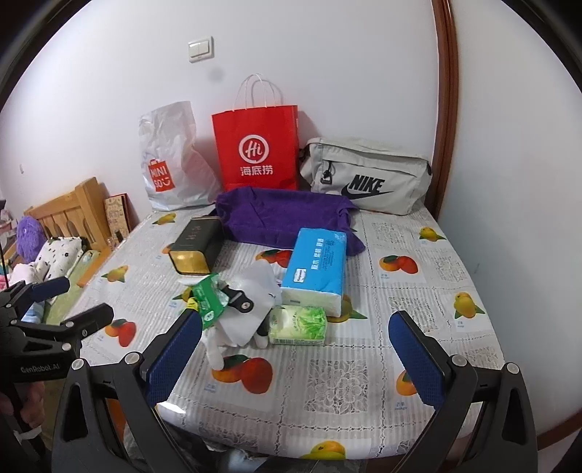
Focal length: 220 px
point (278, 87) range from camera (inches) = 22.0
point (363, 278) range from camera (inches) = 15.3
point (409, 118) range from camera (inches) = 22.9
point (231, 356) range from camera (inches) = 10.9
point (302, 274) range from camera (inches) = 12.8
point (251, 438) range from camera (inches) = 7.3
